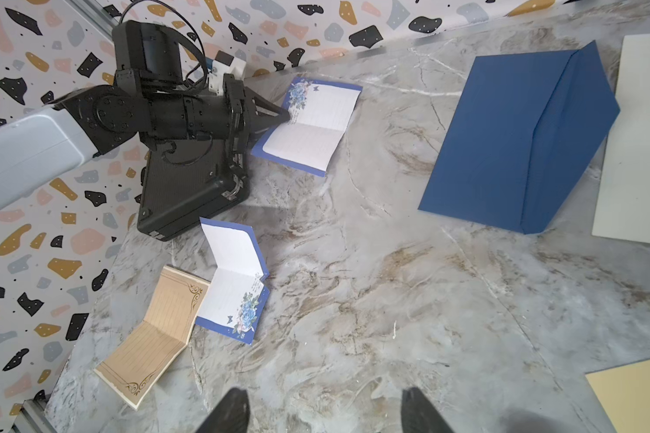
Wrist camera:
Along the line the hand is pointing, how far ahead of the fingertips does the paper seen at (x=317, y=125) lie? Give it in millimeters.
446 mm.
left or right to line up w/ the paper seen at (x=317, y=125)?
Left.
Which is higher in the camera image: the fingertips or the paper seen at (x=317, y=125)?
The paper seen at (x=317, y=125).
